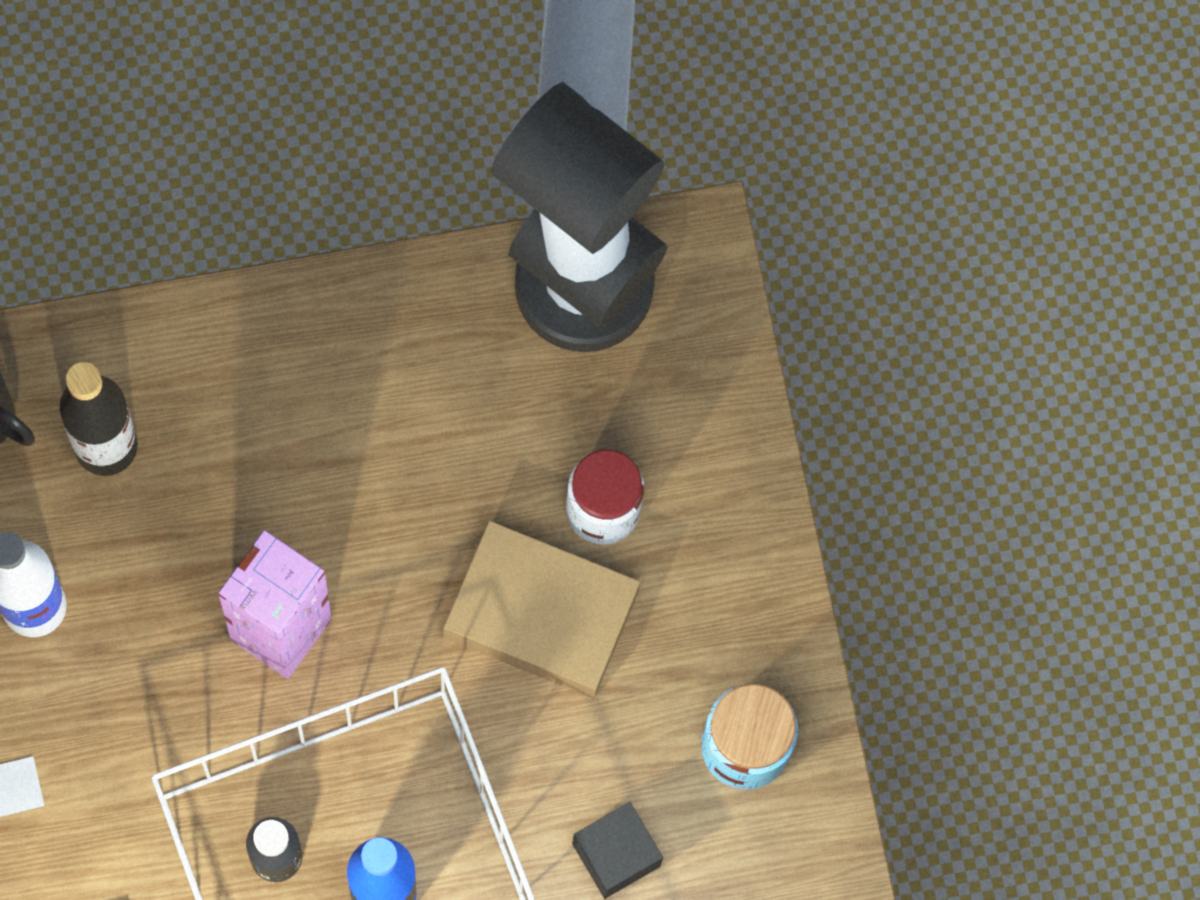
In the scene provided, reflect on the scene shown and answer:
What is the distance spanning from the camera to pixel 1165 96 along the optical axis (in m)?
4.62

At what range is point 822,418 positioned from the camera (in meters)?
4.51

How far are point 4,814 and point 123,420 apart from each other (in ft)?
1.24

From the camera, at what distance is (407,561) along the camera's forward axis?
3.63m

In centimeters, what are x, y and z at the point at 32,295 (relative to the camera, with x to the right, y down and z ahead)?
(-65.8, -17.9, 451.0)

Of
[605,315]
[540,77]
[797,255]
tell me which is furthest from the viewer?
[797,255]

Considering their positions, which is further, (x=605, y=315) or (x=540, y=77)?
(x=605, y=315)

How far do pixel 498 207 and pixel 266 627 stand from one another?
123.7 centimetres

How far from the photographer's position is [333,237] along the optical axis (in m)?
4.54

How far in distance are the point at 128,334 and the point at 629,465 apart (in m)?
0.50

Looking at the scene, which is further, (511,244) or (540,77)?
(511,244)

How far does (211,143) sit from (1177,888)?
1.41m

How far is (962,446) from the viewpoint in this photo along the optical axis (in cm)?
450.5

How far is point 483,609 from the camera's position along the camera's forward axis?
358.0 centimetres

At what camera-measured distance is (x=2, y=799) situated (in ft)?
11.68

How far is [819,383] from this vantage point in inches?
177.86

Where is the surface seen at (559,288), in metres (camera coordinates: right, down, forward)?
(-0.037, -0.149, 3.578)
